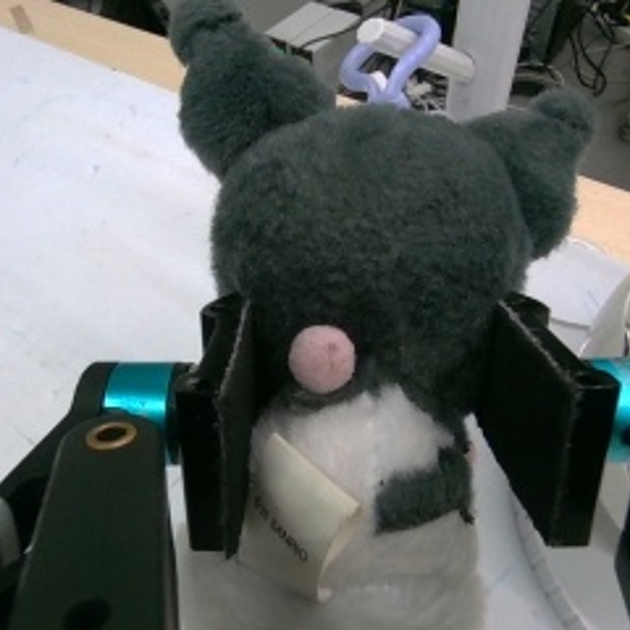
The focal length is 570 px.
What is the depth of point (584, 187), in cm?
36.1
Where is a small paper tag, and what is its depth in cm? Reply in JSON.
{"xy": [300, 515], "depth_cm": 8.0}
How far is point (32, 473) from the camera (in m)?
0.071
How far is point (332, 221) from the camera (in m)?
0.085
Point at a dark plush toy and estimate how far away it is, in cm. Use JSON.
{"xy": [392, 208], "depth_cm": 8.5}
